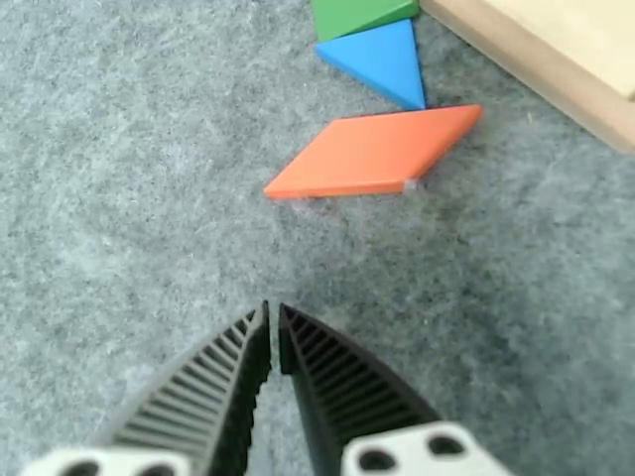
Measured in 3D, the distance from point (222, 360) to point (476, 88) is 105 mm.
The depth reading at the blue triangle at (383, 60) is 138 mm.
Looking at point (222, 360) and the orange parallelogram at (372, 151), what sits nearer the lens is point (222, 360).
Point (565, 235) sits 123 mm from the camera.
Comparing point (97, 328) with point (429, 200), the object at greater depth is point (97, 328).
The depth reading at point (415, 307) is 131 mm.
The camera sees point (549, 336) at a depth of 121 mm.
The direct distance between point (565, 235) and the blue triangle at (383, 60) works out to 73 mm.
